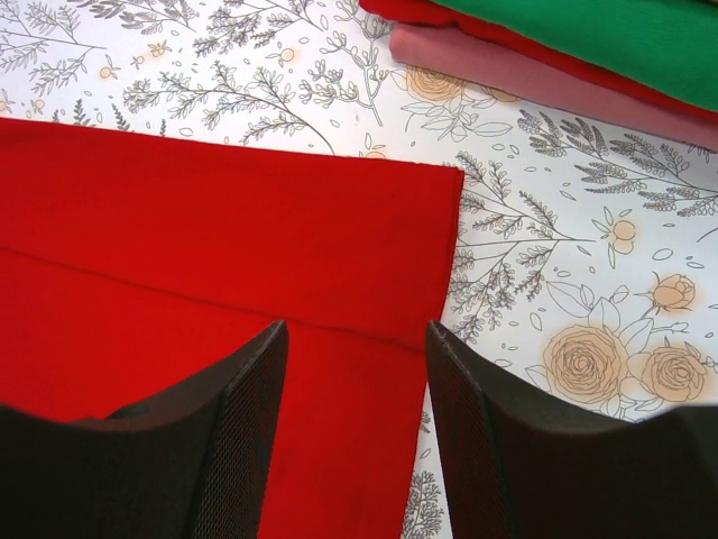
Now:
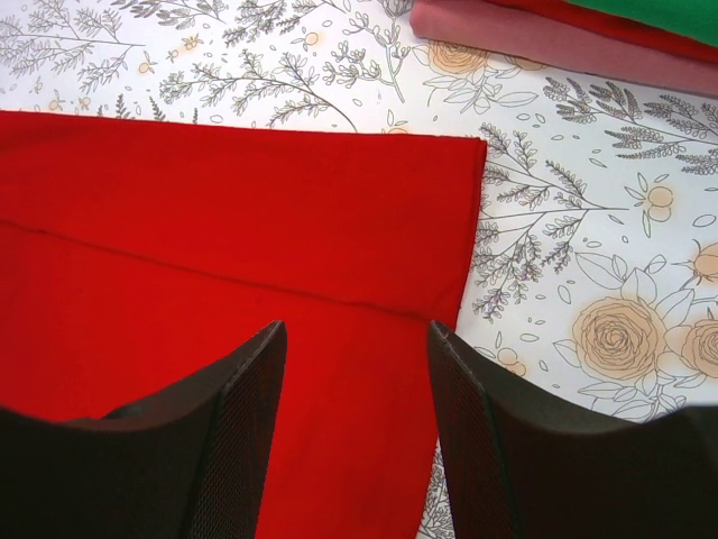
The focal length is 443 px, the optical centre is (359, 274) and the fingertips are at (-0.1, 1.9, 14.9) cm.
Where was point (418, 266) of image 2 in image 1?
[396, 292]
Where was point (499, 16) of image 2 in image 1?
[478, 49]
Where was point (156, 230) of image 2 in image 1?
[121, 247]
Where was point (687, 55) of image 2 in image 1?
[651, 102]
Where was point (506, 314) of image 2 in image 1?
[481, 340]
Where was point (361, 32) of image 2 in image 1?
[339, 51]
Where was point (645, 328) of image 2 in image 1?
[610, 354]
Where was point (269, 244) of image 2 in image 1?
[243, 266]
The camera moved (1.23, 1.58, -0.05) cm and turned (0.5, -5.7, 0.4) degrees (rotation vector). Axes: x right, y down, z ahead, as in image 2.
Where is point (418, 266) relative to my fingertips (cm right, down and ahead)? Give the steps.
Same point in image 1: (396, 292)
Lens distortion: small
With the camera's turn undone = (396, 292) rotated by (-0.5, 5.7, -0.4) degrees = (441, 296)
Parallax in y = 296 - 266 = 30 px
Pixels from centre = 296 - 274 = 22 px
Depth = (focal length * move down - pixels from centre * move ahead) / parallax = (443 * 1.58 - 22 * (-0.05)) / 30 = (699.94 - (-1.1)) / 30 = 701.04 / 30 = 23.4 cm
Right of the camera = (x - centre x) * depth / focal length = (418 - 359) * 23.4 / 443 = 3.1 cm
Down from the camera = (y - centre y) * depth / focal length = (266 - 274) * 23.4 / 443 = -0.4 cm
From the fingertips = (right, down, depth) - fingertips = (3.1, -0.4, 23.4) - (-0.1, 1.9, 14.9) = (3.2, -2.3, 8.5) cm
Is that point where the fingertips would close? no
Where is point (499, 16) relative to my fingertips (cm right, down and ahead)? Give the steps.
Same point in image 1: (478, 49)
Lens distortion: small
With the camera's turn undone = (478, 49) rotated by (-0.5, 5.7, -0.4) degrees = (524, 46)
Parallax in y = 46 - 16 = 30 px
Pixels from centre = 46 - 274 = -228 px
Depth = (focal length * move down - pixels from centre * move ahead) / parallax = (443 * 1.58 - (-228) * (-0.05)) / 30 = (699.94 - 11.4) / 30 = 688.54 / 30 = 23.0 cm
Right of the camera ~ 7.4 cm
Down from the camera ~ -13.6 cm
From the fingertips = (right, down, depth) - fingertips = (7.4, -13.6, 23.0) - (-0.1, 1.9, 14.9) = (7.5, -15.5, 8.1) cm
Is that point where the fingertips would close? no
